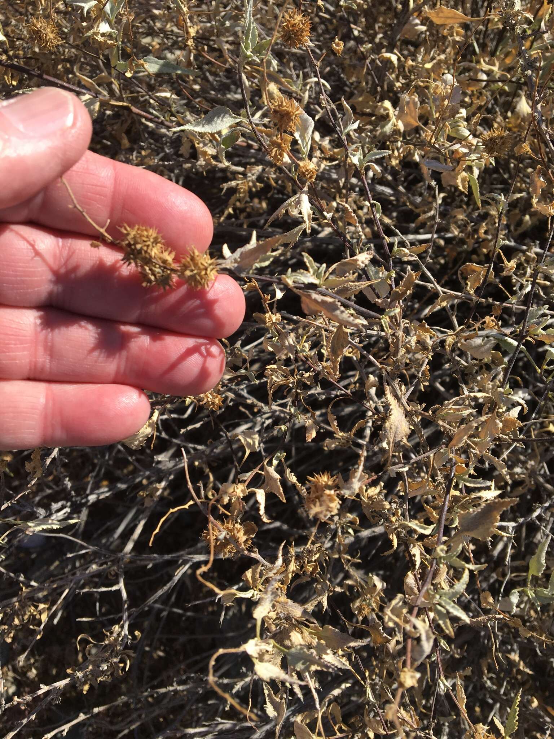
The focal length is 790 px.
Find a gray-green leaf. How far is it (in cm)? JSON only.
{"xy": [212, 121], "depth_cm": 20.8}
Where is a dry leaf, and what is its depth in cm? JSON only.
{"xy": [329, 310], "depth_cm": 18.2}
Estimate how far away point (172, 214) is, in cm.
23.3
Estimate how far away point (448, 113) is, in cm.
22.1
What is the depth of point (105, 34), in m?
0.23
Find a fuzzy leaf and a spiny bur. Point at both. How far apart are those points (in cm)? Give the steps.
Fuzzy leaf: pixel (260, 248), depth ≈ 18.5 cm
Spiny bur: pixel (148, 254), depth ≈ 18.8 cm
Offset across the image ≈ 2.7 cm
Depth offset = 18.8 - 18.5 = 0.3 cm
Distance = √(offset across the image² + depth offset²) = √(2.7² + 0.3²) = 2.7 cm
